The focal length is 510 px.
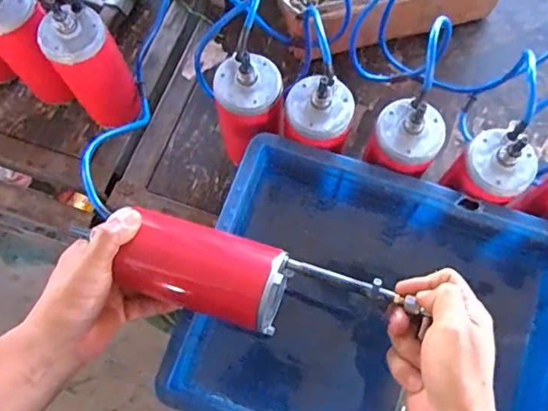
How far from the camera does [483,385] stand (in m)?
0.38

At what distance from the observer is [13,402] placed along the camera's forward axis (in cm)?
41.1

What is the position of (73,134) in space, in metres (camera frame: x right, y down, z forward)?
(-0.282, -0.101, 0.730)

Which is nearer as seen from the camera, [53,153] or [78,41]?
[78,41]

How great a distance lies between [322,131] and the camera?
1.778ft

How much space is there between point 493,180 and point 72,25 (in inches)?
19.34

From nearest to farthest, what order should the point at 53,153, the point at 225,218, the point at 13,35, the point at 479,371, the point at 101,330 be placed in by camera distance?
the point at 479,371 → the point at 101,330 → the point at 225,218 → the point at 13,35 → the point at 53,153

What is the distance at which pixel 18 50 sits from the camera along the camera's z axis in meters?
0.65

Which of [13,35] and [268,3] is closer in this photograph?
[13,35]

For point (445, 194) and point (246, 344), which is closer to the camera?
point (445, 194)

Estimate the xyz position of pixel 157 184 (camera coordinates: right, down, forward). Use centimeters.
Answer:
(-15.9, -2.8, 70.8)

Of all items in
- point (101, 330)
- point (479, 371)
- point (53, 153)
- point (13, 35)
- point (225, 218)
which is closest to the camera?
point (479, 371)

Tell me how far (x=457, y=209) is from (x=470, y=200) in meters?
0.02

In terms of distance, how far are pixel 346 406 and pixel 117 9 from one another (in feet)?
2.12

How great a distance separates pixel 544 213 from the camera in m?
0.57

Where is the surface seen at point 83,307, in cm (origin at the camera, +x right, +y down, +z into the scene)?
(-16.0, 8.6, 43.6)

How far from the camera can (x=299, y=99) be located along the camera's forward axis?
0.55 metres

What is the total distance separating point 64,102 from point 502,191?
0.59 m

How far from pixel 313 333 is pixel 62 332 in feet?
1.11

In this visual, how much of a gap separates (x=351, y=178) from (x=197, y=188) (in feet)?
0.77

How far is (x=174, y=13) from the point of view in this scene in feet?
2.59

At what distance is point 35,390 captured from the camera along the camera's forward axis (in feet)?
1.39

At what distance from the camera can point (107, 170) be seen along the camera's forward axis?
2.358 feet
